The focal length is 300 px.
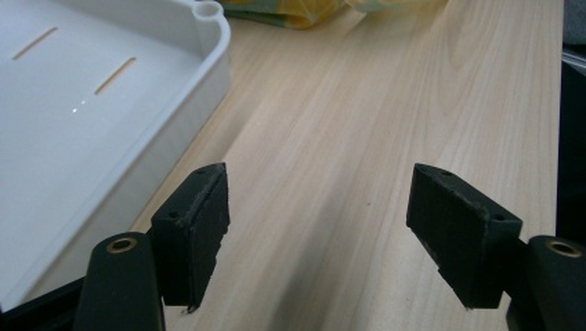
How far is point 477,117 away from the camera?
0.611 ft

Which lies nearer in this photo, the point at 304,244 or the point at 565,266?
the point at 565,266

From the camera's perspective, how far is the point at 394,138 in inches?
6.96

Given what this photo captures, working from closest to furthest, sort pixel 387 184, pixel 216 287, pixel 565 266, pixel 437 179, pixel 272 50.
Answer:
1. pixel 565 266
2. pixel 437 179
3. pixel 216 287
4. pixel 387 184
5. pixel 272 50

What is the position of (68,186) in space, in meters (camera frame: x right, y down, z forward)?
(-0.117, 0.011, 0.155)

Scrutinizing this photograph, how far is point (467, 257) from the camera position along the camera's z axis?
0.073 meters

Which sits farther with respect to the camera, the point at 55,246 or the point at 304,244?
the point at 304,244

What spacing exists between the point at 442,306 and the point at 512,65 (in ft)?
0.571

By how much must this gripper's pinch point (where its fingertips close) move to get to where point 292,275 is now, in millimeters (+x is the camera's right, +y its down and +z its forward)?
(-10, 44, 28)

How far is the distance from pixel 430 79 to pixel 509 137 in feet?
0.195

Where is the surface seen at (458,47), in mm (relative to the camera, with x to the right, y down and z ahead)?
(118, -85, 214)

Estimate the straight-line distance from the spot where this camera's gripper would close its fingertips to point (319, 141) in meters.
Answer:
0.065

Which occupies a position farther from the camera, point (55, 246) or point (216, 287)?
point (216, 287)

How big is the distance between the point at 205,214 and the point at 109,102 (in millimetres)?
144

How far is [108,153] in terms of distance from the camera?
0.164 metres

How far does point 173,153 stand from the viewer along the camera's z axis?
15.3 centimetres

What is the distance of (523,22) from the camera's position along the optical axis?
0.751ft

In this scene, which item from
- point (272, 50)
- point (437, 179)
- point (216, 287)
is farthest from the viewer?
point (272, 50)

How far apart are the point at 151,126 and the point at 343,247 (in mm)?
105

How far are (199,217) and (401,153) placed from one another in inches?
5.25

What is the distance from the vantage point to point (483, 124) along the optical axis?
184 millimetres

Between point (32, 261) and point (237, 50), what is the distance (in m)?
0.162

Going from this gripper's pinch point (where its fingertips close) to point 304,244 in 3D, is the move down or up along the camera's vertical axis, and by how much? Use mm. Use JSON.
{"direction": "down", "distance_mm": 31}

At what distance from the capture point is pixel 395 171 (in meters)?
0.167

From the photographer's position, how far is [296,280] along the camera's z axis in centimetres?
14.0

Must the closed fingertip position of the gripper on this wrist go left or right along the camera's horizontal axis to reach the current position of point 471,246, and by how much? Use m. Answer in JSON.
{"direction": "right", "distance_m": 0.034}

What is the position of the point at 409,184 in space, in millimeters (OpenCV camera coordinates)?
(64, 10, 164)
